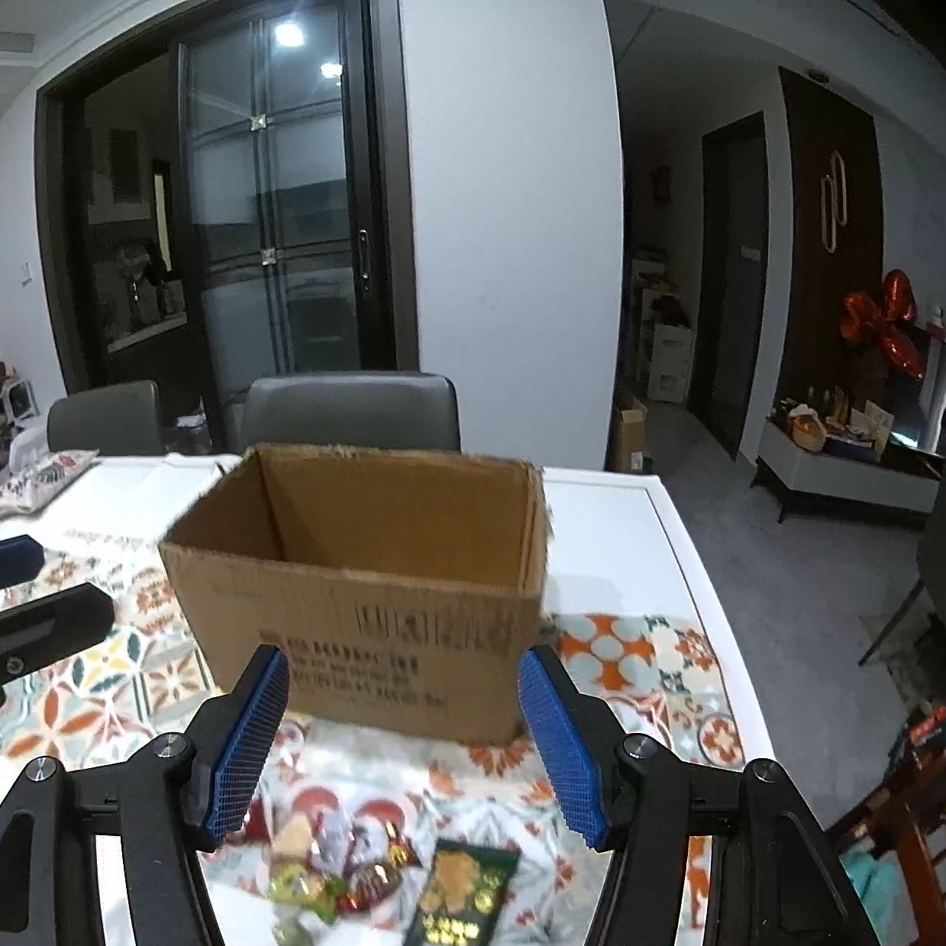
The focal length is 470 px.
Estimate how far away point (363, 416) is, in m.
0.729
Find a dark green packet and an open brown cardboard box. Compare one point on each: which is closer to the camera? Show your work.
Dark green packet: pixel (463, 902), depth ≈ 20.3 cm
Open brown cardboard box: pixel (359, 581), depth ≈ 23.3 cm
Compare the depths: 20.3 < 23.3
Closer: dark green packet
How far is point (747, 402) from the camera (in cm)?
210.2
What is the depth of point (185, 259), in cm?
137.1
